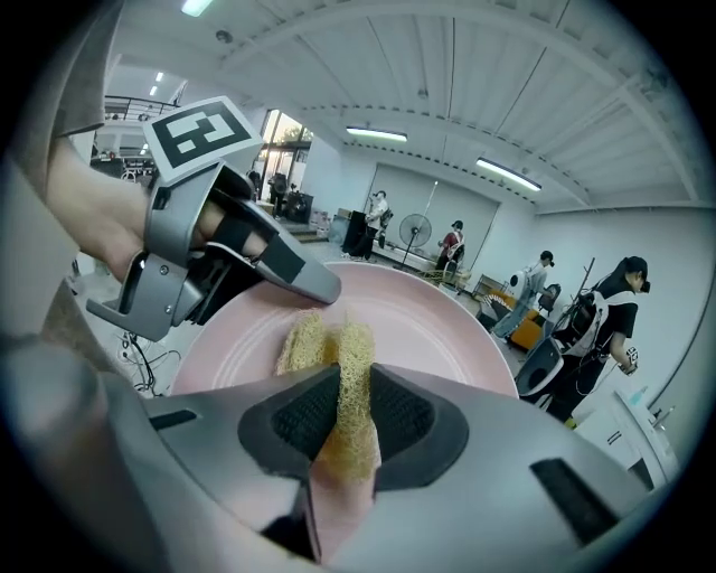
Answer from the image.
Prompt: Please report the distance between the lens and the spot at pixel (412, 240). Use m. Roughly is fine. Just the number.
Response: 3.89

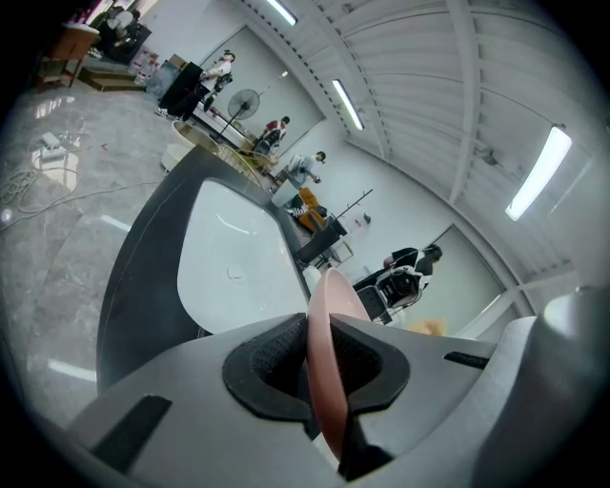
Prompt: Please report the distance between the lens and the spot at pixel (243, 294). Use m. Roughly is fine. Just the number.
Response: 0.25

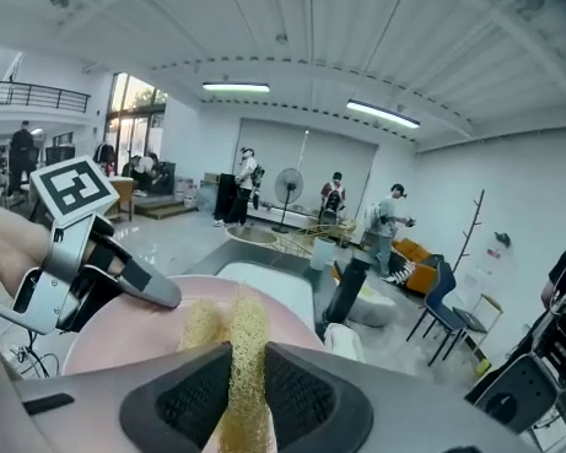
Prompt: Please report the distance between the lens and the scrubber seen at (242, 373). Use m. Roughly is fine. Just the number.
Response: 0.09

